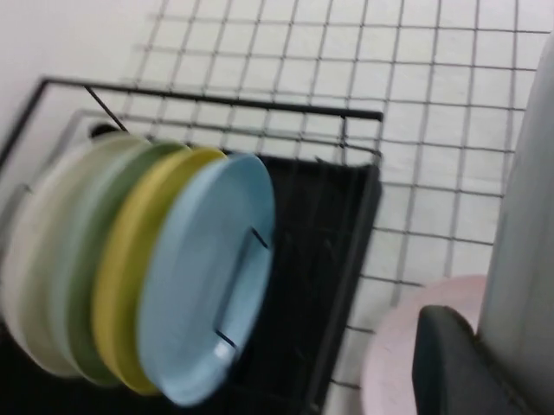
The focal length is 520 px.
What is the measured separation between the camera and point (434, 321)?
0.343 feet

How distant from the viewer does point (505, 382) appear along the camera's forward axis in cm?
8.2

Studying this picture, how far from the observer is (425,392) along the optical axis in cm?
10.5

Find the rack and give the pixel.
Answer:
(329, 260)

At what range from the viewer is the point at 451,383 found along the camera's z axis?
0.08 metres

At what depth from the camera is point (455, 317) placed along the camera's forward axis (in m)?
0.11

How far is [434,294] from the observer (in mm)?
456

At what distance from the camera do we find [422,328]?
0.11 metres

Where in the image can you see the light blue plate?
(209, 277)
